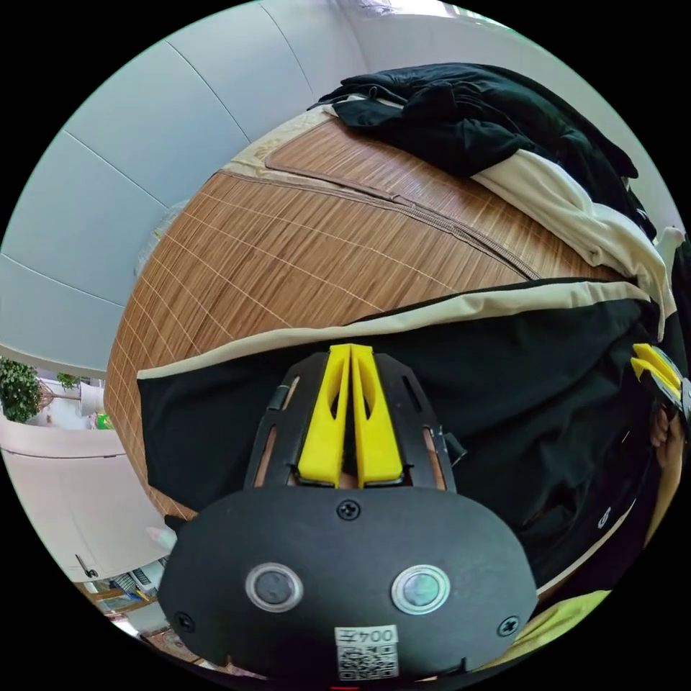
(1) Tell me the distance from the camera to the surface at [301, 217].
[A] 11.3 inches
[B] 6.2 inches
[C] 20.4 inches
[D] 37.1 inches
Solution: [A]
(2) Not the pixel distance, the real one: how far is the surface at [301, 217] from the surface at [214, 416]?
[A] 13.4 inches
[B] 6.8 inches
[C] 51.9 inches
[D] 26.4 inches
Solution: [A]
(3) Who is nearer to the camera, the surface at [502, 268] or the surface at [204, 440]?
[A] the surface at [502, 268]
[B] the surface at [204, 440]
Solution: [A]
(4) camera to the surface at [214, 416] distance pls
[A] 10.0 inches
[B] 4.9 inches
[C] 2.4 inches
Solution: [A]
